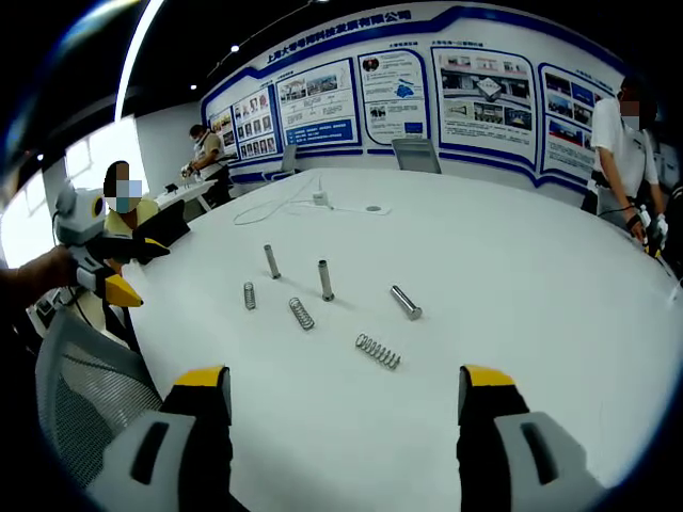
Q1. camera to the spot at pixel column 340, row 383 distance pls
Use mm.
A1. 198 mm.

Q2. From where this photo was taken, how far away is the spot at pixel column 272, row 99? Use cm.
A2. 238 cm.

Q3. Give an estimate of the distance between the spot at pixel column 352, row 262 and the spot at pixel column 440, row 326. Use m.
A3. 0.18 m.

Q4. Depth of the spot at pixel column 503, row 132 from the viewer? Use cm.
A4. 136 cm.

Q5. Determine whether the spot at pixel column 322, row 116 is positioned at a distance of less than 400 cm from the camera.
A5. Yes.

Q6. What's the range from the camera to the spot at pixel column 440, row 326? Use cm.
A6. 24 cm.

